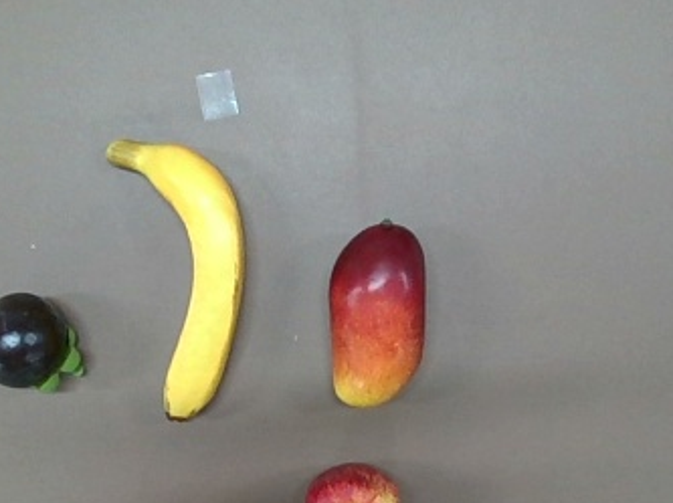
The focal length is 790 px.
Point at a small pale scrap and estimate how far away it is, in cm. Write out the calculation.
Position in the image: (219, 95)
Edge pixels: (212, 71), (222, 118)
Size in pixels = √((222 - 212)² + (118 - 71)²) = 48 px
Actual size ≈ 3.1 cm
Distance from the camera = focal length · actual size / size in pixels = 790 · 3.1 / 48 = 51.0 cm
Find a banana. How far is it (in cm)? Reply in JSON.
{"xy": [207, 271], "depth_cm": 50.6}
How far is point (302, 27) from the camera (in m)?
0.513
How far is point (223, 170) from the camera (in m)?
0.529
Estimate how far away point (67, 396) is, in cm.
55.5
